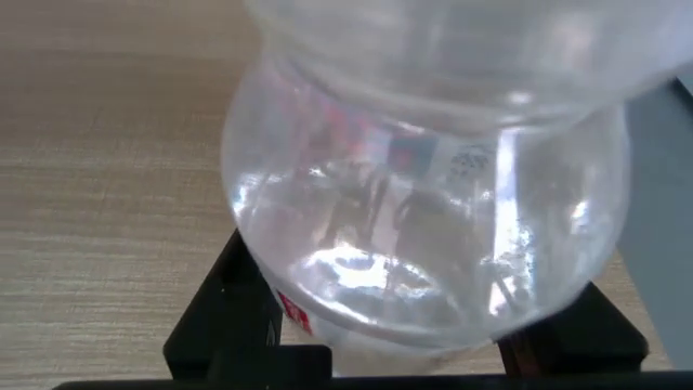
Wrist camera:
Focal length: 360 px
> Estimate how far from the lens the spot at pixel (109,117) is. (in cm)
Depth: 25.9 centimetres.
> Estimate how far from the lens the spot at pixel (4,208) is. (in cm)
Depth: 20.9 centimetres.
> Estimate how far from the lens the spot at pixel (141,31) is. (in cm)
Depth: 31.8 centimetres.
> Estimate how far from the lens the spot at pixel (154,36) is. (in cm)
Depth: 31.8 centimetres.
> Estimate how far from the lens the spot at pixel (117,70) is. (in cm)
Depth: 28.7 centimetres.
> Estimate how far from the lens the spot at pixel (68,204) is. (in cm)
Depth: 21.7 centimetres.
